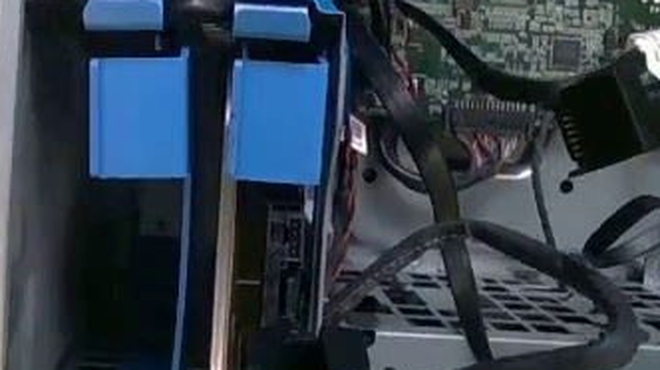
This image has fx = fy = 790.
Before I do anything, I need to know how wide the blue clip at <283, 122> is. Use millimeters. Roughly 19 mm.
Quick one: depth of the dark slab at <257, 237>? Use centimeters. Roughly 17.7 cm.
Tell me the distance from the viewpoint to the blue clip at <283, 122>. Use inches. Roughly 6.7 in.
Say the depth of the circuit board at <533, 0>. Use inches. Roughly 12.1 in.
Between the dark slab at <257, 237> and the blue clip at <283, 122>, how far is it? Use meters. Roughly 0.027 m.
